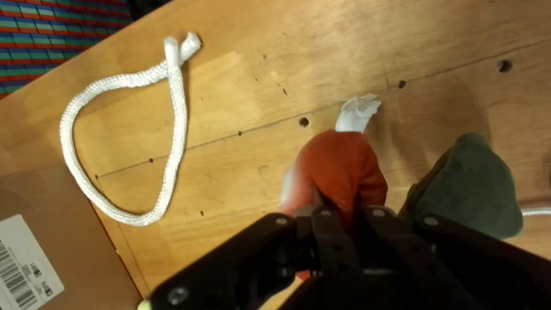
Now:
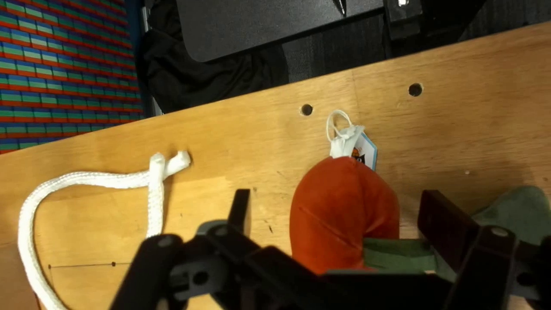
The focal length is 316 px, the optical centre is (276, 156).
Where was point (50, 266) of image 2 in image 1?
[96, 176]
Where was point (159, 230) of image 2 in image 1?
[184, 116]
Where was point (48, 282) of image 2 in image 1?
[98, 190]
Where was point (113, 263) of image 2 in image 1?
[151, 160]
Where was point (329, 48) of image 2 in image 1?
out of view
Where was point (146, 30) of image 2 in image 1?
out of view
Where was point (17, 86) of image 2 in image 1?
[23, 45]
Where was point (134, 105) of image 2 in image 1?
hidden
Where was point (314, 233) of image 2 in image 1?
moved
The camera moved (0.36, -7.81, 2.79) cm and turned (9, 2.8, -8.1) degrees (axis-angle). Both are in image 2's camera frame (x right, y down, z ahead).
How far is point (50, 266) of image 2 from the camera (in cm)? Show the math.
Same point in image 1: (96, 176)
Lens distortion: small
Without the rotation = (96, 176) rotated by (-9, -2.8, 8.1) degrees = (67, 200)
Shift in y = 200 - 266 = -66 px
Pixels from centre = 200 - 156 = 44 px
Depth = (focal length * move down - pixels from centre * move ahead) / shift = (316 * (-7.81) - 44 * 2.79) / (-66) = (-2467.96 - 122.76) / (-66) = -2590.72 / (-66) = 39.3 cm
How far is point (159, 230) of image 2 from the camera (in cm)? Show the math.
Same point in image 1: (184, 116)
Lens distortion: small
Without the rotation = (184, 116) rotated by (-9, -2.8, 8.1) degrees = (171, 152)
Shift in y = 152 - 230 = -78 px
Pixels from centre = 152 - 156 = -4 px
Depth = (focal length * move down - pixels from centre * move ahead) / shift = (316 * (-7.81) - (-4) * 2.79) / (-78) = (-2467.96 - (-11.16)) / (-78) = -2456.8 / (-78) = 31.5 cm
